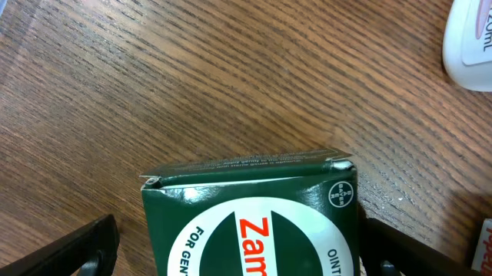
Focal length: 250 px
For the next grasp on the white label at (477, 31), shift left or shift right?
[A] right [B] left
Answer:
A
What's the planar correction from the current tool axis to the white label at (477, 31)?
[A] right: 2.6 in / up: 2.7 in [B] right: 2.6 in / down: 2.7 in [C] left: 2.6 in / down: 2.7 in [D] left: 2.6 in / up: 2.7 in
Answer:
A
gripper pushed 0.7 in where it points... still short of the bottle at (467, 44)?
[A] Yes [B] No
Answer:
B
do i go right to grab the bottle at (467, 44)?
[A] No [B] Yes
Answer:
B
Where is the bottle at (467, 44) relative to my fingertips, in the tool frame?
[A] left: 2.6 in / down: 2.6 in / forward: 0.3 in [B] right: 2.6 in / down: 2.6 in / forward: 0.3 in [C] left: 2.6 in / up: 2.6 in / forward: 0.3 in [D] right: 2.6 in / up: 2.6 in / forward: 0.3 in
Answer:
D
